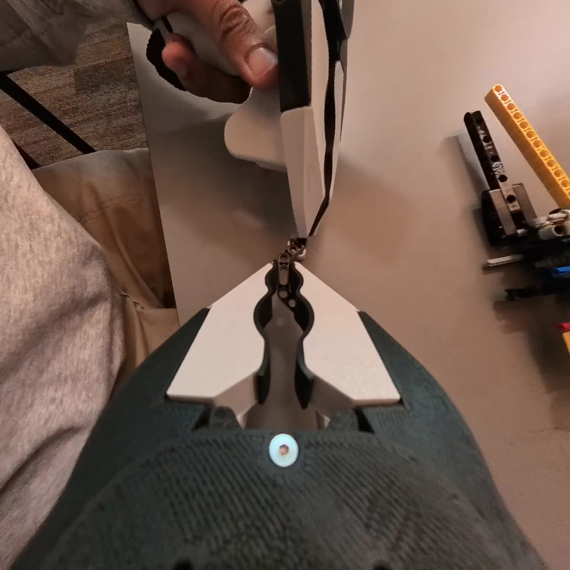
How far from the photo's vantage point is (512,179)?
18.5 cm

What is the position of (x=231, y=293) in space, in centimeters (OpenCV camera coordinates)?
(-2.3, 0.4, 10.4)

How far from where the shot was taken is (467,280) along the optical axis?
0.175 m

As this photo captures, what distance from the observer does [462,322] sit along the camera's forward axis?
0.170m

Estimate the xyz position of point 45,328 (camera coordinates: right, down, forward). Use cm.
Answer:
(-15.3, 2.8, 15.2)

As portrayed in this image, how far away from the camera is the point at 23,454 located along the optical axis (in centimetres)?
13.6

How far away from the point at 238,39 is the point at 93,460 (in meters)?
0.166

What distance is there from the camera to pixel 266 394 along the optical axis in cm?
7.9

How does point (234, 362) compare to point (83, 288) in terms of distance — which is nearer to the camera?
point (234, 362)

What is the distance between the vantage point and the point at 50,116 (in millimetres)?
541

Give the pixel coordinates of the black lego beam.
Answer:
(285, 277)

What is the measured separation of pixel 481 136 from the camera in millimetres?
176

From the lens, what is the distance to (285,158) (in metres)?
0.126

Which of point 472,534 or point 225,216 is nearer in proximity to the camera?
point 472,534

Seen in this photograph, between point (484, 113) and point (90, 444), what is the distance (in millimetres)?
306

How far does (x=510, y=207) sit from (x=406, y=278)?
0.083 m

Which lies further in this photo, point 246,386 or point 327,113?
point 327,113

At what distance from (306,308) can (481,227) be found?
0.169 meters
